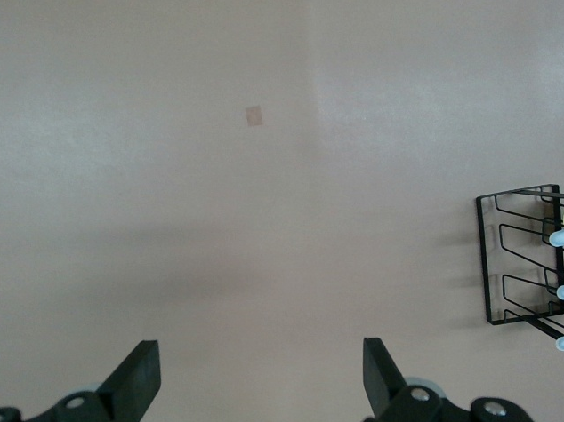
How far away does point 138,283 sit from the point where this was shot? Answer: 58.1cm
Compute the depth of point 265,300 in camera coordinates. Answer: 58.4cm
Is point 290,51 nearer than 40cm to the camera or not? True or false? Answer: False
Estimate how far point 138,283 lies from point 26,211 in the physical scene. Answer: 21.6cm
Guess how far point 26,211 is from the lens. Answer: 56.6cm
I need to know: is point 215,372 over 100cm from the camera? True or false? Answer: False
